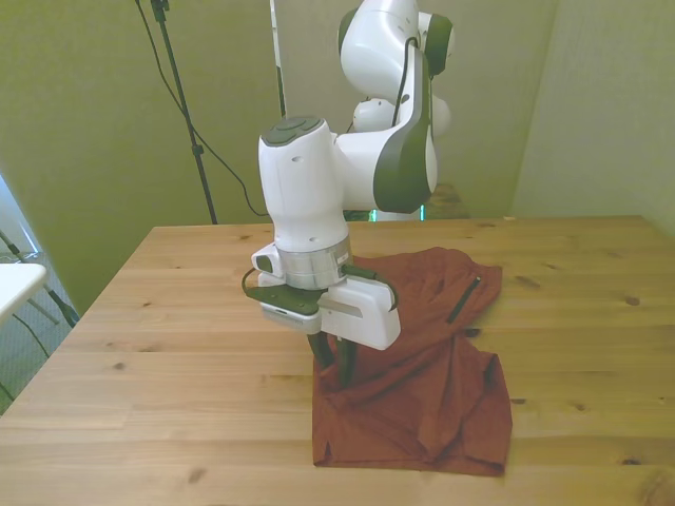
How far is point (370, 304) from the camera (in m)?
0.45
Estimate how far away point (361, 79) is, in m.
0.61
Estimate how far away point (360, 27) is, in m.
0.59
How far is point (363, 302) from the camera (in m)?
0.46
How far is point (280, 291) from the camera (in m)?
0.55
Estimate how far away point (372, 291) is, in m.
0.46
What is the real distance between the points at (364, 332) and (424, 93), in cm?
30.4
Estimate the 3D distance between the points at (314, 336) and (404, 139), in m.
0.28
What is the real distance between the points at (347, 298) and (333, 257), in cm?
5.0
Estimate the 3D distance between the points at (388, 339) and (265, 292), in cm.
18.8
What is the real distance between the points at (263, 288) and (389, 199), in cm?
21.1
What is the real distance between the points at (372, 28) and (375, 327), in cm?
41.1
